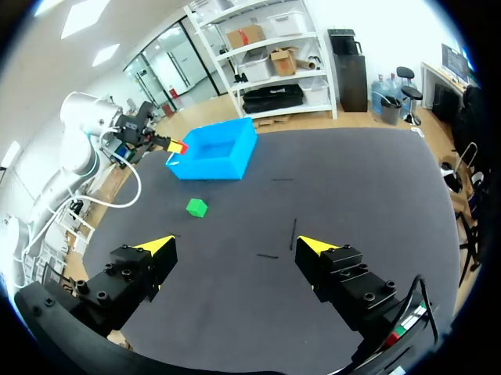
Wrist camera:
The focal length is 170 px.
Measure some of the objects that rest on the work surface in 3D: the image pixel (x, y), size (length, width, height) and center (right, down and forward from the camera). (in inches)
- green cube: [196, 207]; [1.4, 1.3, 1.1]; [-4.6, 2.0, 14.0] in

